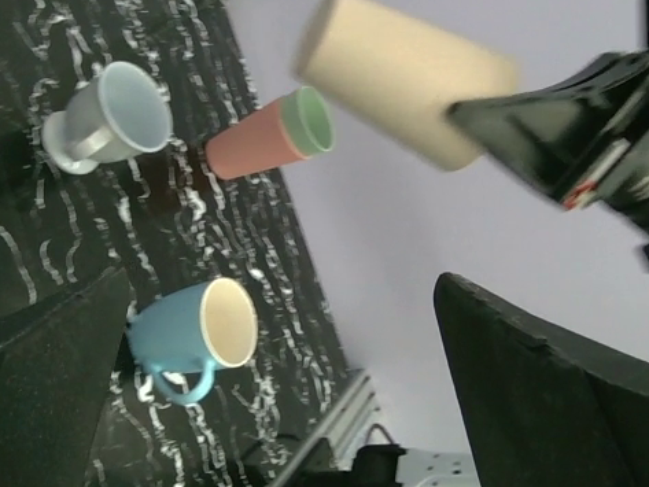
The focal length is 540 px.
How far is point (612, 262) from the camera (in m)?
0.768
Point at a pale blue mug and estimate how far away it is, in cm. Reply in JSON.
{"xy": [201, 329], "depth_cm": 46.0}
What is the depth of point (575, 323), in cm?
80.2
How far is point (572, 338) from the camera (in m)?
0.096
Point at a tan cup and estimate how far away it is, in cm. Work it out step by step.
Position in the image: (393, 69)
Edges: (373, 125), (429, 26)
Size in pixels = √((429 − 373)² + (125 − 26)²) = 114 px
Physical size ≈ 6.9 cm
Depth = focal length × physical size ÷ size in pixels = 540 × 6.9 ÷ 114 = 32.7 cm
